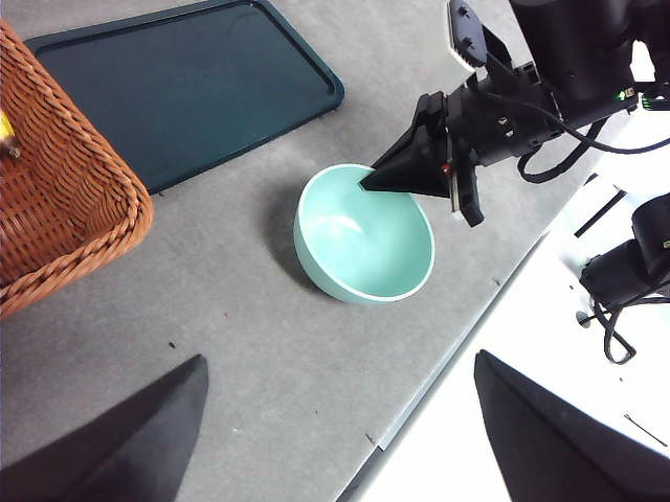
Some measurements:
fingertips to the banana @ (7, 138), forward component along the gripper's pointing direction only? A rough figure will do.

The banana @ (7, 138): 0.20 meters.

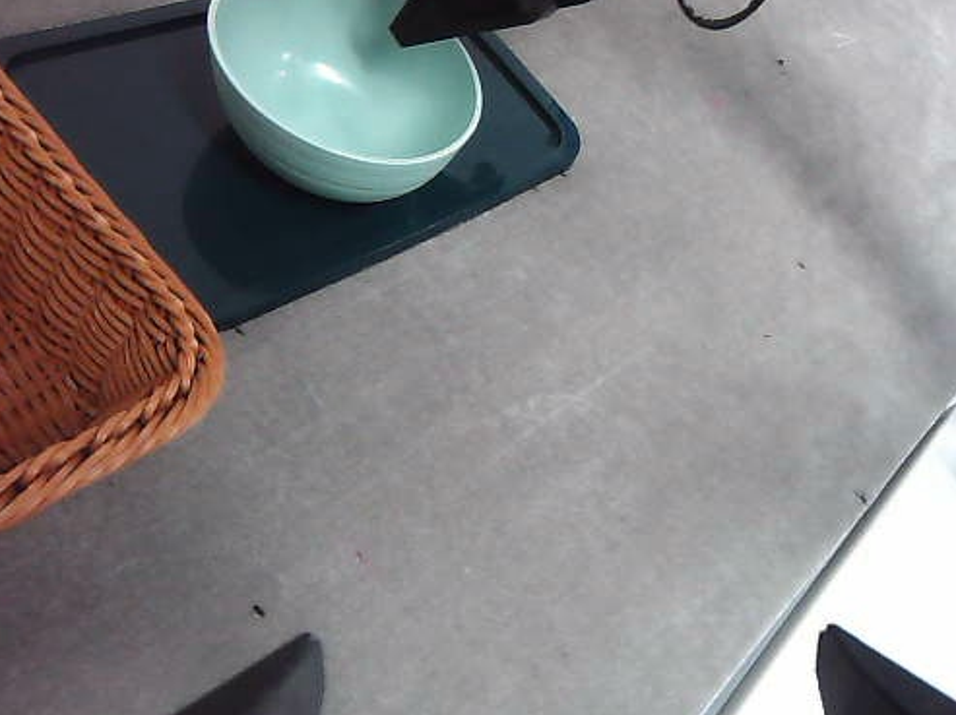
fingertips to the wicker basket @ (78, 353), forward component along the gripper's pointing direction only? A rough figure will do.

The wicker basket @ (78, 353): 0.21 meters.

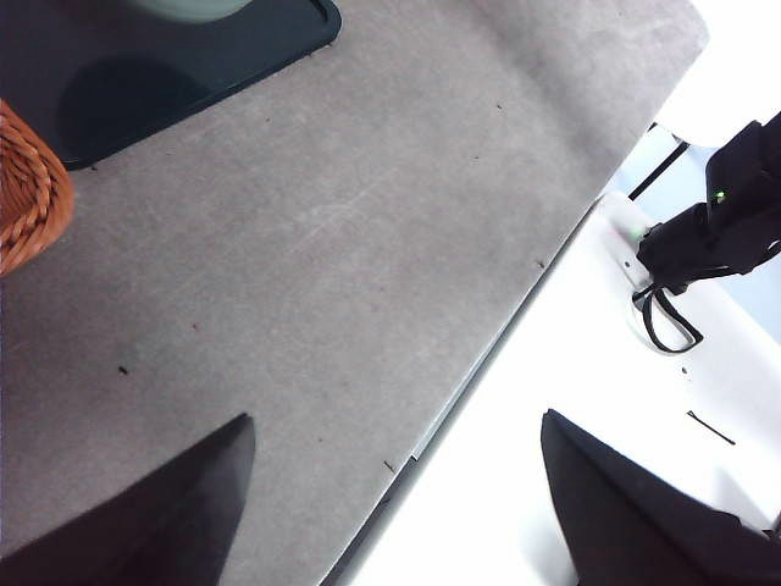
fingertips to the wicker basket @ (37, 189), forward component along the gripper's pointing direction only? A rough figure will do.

The wicker basket @ (37, 189): 0.14 meters.

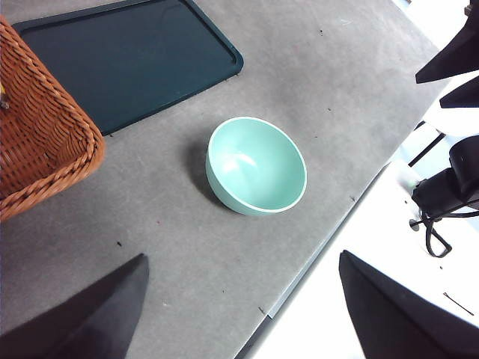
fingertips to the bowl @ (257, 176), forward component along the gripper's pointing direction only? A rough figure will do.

The bowl @ (257, 176): 0.30 meters.

